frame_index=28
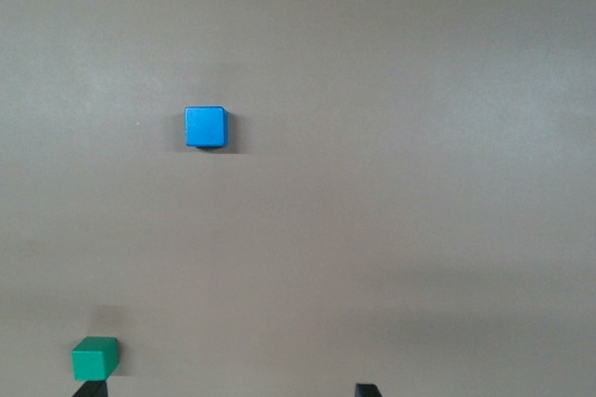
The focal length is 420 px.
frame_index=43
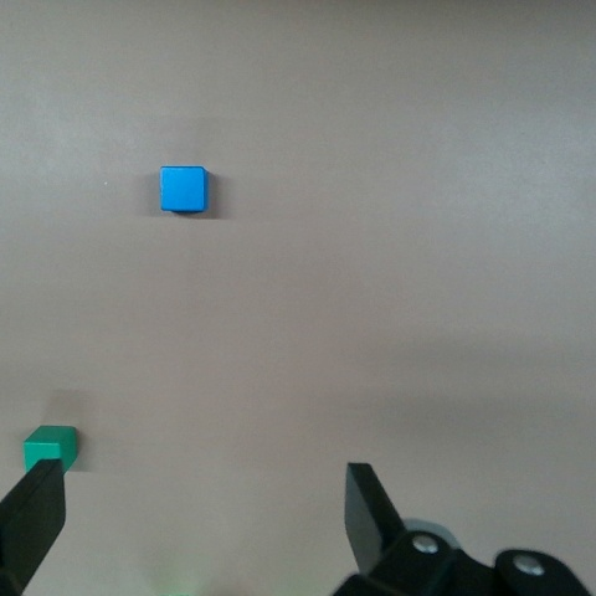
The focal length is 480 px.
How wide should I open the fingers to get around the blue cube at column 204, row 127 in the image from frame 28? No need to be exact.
Approximately 6 cm.

